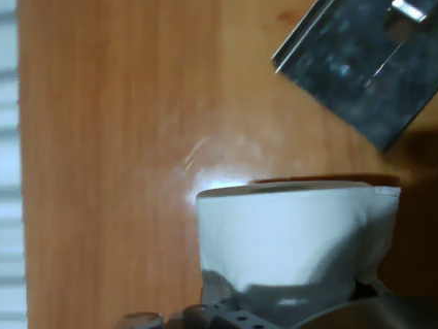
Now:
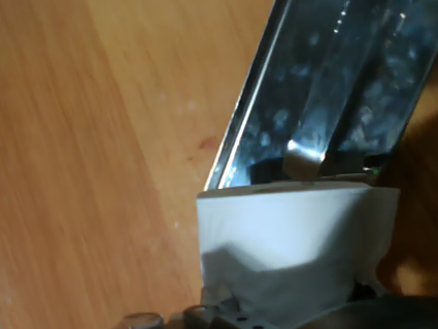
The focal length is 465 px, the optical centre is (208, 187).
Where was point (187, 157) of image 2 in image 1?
[261, 24]
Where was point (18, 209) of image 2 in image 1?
[77, 33]
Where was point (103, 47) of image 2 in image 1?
out of view
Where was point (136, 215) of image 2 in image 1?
[195, 67]
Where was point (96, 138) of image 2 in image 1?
out of view
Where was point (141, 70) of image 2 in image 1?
out of view
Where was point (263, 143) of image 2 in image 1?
[343, 25]
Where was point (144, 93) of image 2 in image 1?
out of view
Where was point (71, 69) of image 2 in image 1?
out of view
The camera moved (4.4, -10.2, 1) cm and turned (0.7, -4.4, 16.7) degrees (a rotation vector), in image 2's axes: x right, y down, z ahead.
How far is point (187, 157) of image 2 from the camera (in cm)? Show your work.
In image 1: (261, 24)
Lens distortion: small
Without the rotation = (261, 24) rotated by (-0.7, 4.4, -16.7) degrees = (248, 16)
Shift in y = 16 − 157 = -141 px
Pixels from centre = 16 − 187 = -171 px
Depth = (focal length × move down − pixels from centre × move ahead) / shift = (465 × (-10.2) − (-171) × 1) / (-141) = (-4743 − (-171)) / (-141) = -4572 / (-141) = 32.4 cm
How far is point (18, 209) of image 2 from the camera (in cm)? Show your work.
In image 1: (77, 33)
Lens distortion: small
Without the rotation = (77, 33) rotated by (-0.7, 4.4, -16.7) degrees = (78, 80)
Shift in y = 80 − 209 = -129 px
Pixels from centre = 80 − 187 = -107 px
Depth = (focal length × move down − pixels from centre × move ahead) / shift = (465 × (-10.2) − (-107) × 1) / (-129) = (-4743 − (-107)) / (-129) = -4636 / (-129) = 35.9 cm
